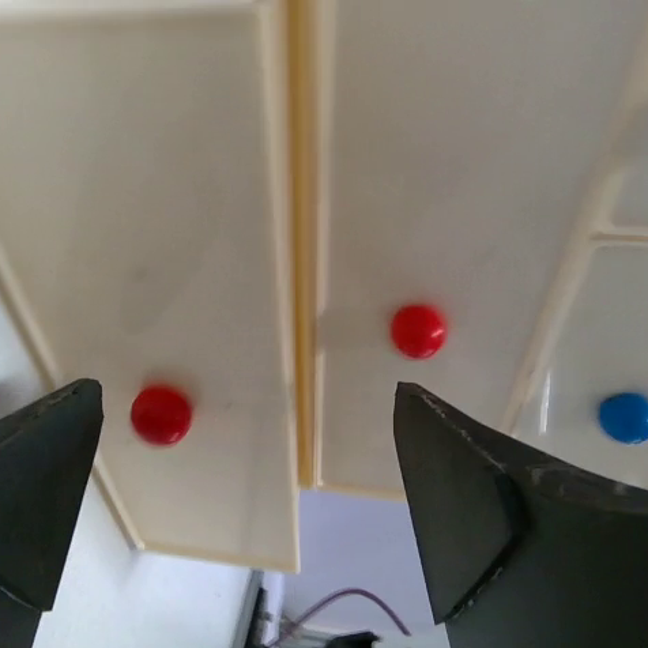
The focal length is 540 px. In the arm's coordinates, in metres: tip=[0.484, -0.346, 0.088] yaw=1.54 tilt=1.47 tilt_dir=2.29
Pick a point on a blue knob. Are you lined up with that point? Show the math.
Blue knob: at (628, 418)
Spot straight below the gripper: (24, 383)
Offset right in the image: about 0.062 m
Offset up in the image: about -0.021 m
Image right, in the arm's axes = (cos(yaw), sin(yaw)) = (cos(1.54), sin(1.54)) = (0.031, 1.000)
Image up, in the arm's axes = (-sin(yaw), cos(yaw)) = (-1.000, 0.031)
Move = offset right * image right + offset up * image up = 0.062 * (0.031, 1.000) + (-0.021) * (-1.000, 0.031) = (0.023, 0.061) m
Goal = tip + move = (0.484, -0.346) + (0.023, 0.061) = (0.507, -0.285) m
Distance to move = sqrt(0.023^2 + 0.061^2) = 0.065 m
Lined up (within 0.02 m)? 0.065 >= 0.02, so no
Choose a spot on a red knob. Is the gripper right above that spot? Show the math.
Red knob: at (162, 415)
Spot straight below the gripper: (24, 383)
Offset right in the image: about 0.007 m
Offset up in the image: about -0.011 m
Image right, in the arm's axes = (cos(yaw), sin(yaw)) = (cos(1.54), sin(1.54)) = (0.031, 1.000)
Image up, in the arm's axes = (-sin(yaw), cos(yaw)) = (-1.000, 0.031)
Move = offset right * image right + offset up * image up = 0.007 * (0.031, 1.000) + (-0.011) * (-1.000, 0.031) = (0.011, 0.007) m
Goal = tip + move = (0.484, -0.346) + (0.011, 0.007) = (0.495, -0.339) m
Distance to move = sqrt(0.011^2 + 0.007^2) = 0.013 m
Lined up (within 0.02 m)? 0.013 < 0.02, so yes
